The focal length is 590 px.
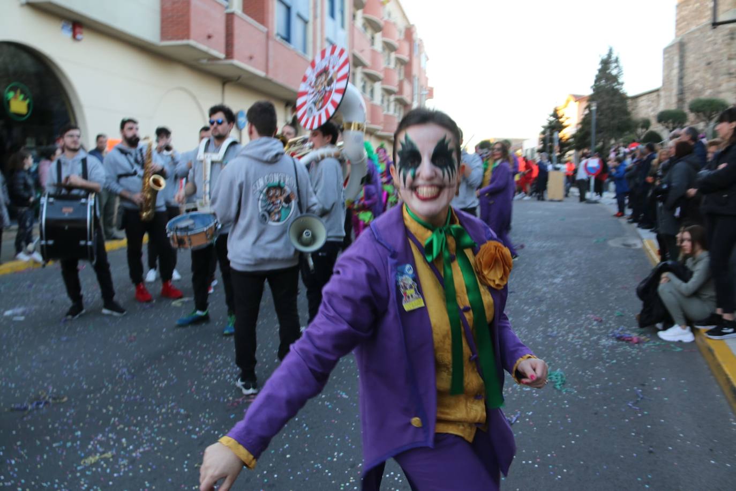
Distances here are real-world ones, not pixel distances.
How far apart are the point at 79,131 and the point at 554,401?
535 cm

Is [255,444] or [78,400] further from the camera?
[78,400]

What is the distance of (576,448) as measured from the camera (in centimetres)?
350

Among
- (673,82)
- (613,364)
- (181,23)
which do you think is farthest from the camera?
(673,82)

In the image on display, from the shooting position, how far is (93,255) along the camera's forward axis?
5.89 metres

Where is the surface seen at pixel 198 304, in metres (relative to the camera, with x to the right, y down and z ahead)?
(-1.70, 0.60, 5.97)

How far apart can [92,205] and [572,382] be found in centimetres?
481

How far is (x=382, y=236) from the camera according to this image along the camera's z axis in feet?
5.96

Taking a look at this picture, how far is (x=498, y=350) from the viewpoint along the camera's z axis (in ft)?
6.39

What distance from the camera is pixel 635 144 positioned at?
2020cm

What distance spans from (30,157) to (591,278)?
9.25 m

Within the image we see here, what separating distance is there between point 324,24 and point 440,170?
24.6 metres

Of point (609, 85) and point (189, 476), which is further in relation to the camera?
point (609, 85)

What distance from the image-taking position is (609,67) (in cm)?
6016

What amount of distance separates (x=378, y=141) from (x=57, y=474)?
127ft

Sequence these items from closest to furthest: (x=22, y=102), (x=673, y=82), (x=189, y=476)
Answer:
(x=189, y=476) < (x=22, y=102) < (x=673, y=82)

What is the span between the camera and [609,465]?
3.29 metres

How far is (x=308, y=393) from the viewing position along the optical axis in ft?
5.31

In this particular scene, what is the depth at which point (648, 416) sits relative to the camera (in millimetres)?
3943

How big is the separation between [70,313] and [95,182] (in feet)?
4.58

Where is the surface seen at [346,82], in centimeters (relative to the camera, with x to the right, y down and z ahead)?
(-22, -162, 589)

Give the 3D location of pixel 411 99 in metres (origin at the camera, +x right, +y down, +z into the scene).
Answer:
(3.97, -13.23, 53.94)

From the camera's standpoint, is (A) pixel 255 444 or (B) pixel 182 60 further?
(B) pixel 182 60
